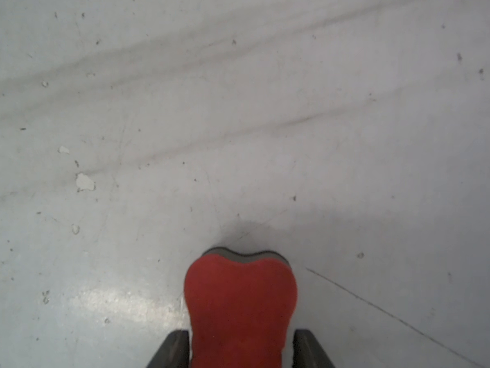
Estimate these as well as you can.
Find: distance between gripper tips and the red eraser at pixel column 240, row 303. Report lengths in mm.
around 20 mm
